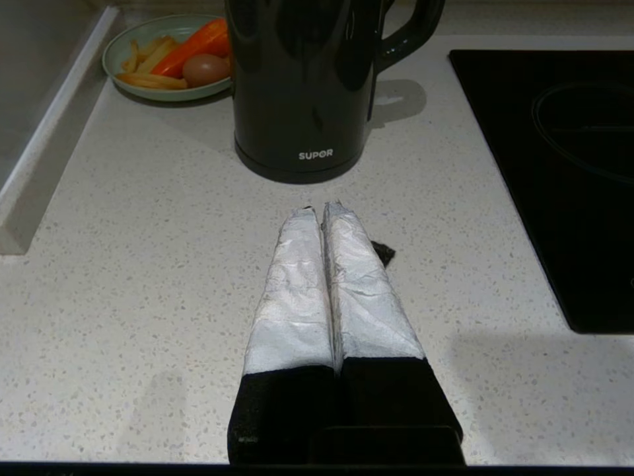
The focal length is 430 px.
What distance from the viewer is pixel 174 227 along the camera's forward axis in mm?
390

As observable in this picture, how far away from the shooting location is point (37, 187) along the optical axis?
378 millimetres

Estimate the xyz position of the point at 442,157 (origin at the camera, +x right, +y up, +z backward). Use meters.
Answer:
(0.133, 0.086, -0.473)

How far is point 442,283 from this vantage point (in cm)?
37.1

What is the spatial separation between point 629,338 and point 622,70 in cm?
41.5

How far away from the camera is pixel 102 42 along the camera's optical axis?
20.51 inches

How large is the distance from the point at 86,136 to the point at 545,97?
1.792 ft

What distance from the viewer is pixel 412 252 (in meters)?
0.390

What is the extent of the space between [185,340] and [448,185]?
0.969 ft

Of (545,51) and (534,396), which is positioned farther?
(545,51)

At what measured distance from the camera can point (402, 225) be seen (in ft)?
1.345

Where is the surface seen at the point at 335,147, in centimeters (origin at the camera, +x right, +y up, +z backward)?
(1.6, 8.6, -41.4)

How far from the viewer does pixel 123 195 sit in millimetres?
411

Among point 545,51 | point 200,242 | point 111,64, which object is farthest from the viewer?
point 545,51

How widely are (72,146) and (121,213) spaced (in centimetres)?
12.0

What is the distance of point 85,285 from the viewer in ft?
1.129

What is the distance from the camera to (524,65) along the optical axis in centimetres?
59.4

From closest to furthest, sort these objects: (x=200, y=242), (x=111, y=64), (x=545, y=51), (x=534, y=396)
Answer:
1. (x=534, y=396)
2. (x=200, y=242)
3. (x=111, y=64)
4. (x=545, y=51)

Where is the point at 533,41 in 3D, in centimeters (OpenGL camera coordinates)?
(30.6, 27.8, -63.6)

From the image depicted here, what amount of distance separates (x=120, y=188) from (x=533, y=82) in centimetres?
51.7

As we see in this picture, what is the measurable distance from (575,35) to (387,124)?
0.362m

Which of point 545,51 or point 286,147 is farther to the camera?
point 545,51

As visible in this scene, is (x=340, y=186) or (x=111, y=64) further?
(x=111, y=64)
